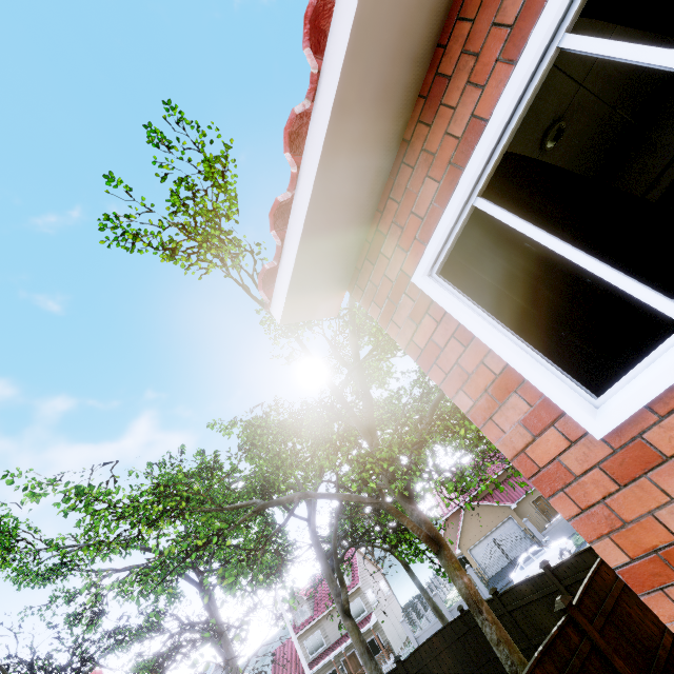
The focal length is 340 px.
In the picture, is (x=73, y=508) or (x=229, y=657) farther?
(x=229, y=657)

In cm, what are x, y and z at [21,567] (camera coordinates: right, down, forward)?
(-1945, 1419, 2078)

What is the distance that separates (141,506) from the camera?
7.73 m

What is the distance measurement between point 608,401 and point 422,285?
1.20 metres

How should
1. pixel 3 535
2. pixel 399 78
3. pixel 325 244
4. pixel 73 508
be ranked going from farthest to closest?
pixel 3 535 → pixel 73 508 → pixel 325 244 → pixel 399 78

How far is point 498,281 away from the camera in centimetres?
210

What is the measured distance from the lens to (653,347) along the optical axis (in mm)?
1555

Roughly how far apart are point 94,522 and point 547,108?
9802 millimetres

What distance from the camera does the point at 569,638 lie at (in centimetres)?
641

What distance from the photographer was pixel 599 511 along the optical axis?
1689mm

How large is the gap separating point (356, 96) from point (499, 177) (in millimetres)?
964

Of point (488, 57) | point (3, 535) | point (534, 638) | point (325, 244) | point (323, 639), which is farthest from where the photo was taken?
point (323, 639)

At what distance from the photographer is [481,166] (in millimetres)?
1886

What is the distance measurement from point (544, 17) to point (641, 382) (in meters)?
1.70

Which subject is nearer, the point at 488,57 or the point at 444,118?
the point at 488,57

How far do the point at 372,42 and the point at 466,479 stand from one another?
6.79 meters

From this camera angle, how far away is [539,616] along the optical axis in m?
10.9

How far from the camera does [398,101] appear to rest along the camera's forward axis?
6.93 ft

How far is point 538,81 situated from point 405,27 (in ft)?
2.57

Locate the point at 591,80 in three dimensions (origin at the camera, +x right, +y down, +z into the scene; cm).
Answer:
(235, -236, 311)

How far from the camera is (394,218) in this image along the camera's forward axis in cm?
247

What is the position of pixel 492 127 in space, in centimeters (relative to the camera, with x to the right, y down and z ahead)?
(83, -112, 180)

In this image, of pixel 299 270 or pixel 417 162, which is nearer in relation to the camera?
pixel 417 162
